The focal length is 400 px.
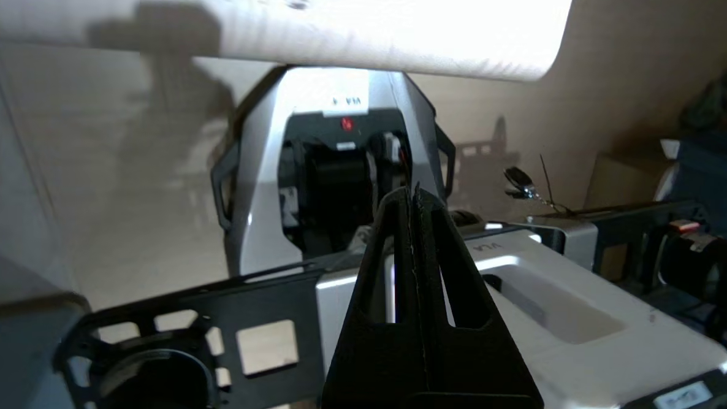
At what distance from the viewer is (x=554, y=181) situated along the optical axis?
1.499 m

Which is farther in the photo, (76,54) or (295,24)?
(76,54)

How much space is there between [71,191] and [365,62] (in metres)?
0.966

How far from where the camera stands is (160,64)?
94.3 centimetres

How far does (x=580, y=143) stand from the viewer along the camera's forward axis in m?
1.457

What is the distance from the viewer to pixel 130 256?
1094mm

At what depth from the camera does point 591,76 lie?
53.13 inches

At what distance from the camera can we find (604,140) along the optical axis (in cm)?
149.1

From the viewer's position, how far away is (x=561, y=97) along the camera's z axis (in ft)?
4.412

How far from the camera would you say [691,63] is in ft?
4.833

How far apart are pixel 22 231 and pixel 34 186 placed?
0.124 meters

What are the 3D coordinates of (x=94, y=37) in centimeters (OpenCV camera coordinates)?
(-18.1, -11.3, 27.6)

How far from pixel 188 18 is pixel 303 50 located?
3.28 inches

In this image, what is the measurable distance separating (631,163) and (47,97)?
1.671 metres

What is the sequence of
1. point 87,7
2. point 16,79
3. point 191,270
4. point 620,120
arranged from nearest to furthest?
point 87,7 → point 16,79 → point 191,270 → point 620,120

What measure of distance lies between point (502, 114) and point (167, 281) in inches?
45.31

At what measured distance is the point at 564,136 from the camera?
4.660 feet

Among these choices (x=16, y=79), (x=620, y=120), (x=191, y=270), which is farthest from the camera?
(x=620, y=120)

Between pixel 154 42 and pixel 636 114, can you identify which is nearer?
pixel 154 42

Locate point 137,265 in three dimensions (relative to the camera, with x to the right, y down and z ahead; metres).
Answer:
(-0.623, 0.168, 1.110)

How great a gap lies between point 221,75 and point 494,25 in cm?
79.1

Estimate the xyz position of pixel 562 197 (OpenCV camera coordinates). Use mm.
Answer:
(789, -30, 1553)

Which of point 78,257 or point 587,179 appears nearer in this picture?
point 78,257
